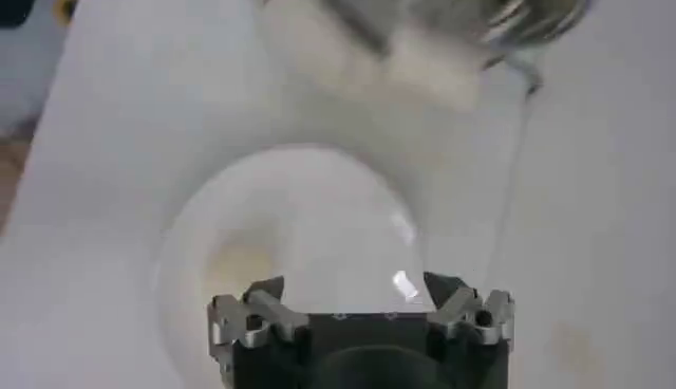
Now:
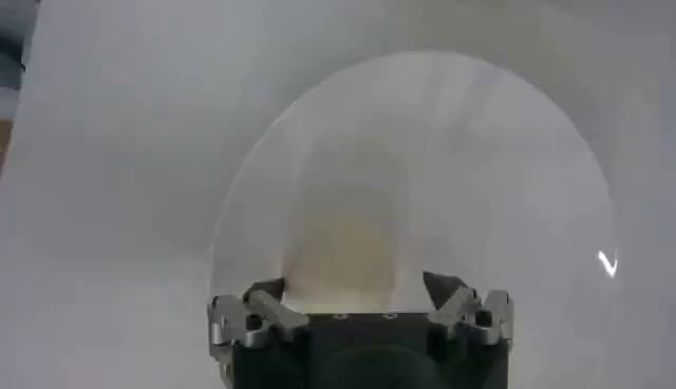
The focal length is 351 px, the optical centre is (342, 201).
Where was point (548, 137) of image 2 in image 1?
[378, 197]
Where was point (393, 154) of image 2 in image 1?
[277, 206]
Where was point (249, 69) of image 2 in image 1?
[183, 148]
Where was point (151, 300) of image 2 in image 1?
[107, 298]
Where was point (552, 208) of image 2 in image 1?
[382, 241]
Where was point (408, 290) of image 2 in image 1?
[284, 292]
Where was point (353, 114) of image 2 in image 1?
[250, 182]
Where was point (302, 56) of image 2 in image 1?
[220, 141]
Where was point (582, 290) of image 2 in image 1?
[400, 293]
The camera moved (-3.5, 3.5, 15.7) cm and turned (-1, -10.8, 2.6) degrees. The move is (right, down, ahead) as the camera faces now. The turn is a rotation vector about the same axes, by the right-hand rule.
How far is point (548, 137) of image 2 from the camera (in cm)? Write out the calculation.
Same point in image 1: (378, 197)
Lens distortion: small
Corrected for the turn = (378, 197) rotated by (1, 10.8, -2.6) degrees = (447, 187)
Parallax in x = 447 − 548 = -101 px
Pixels from centre = 447 − 342 = 105 px
Depth = (focal length × move right − pixels from centre × move ahead) / parallax = (351 × (-3.5) − 105 × 15.7) / (-101) = (-1228.5 − 1648.5) / (-101) = -2877 / (-101) = 28.5 cm
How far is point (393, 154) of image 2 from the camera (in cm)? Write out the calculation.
Same point in image 1: (277, 206)
Lens distortion: small
Corrected for the turn = (277, 206) rotated by (1, 10.8, -2.6) degrees = (344, 201)
Parallax in x = 344 − 393 = -49 px
Pixels from centre = 344 − 342 = 2 px
Depth = (focal length × move right − pixels from centre × move ahead) / parallax = (351 × (-3.5) − 2 × 15.7) / (-49) = (-1228.5 − 31.4) / (-49) = -1259.9 / (-49) = 25.7 cm
